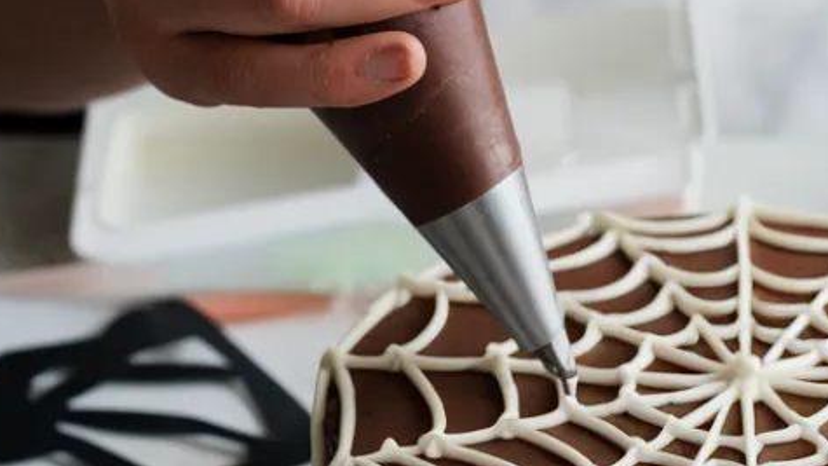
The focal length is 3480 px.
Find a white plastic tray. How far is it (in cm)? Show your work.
Location: (304, 178)
Endpoints: (72, 210), (705, 91)
Size in the image = √((705 - 72)² + (210 - 91)²) = 644 px
Physical size ≈ 21.7 cm
Distance = focal length × physical size / size in the image = 3480 × 21.7 / 644 = 117.3 cm
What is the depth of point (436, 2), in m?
0.787
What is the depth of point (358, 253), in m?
1.132
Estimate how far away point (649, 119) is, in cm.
117.4
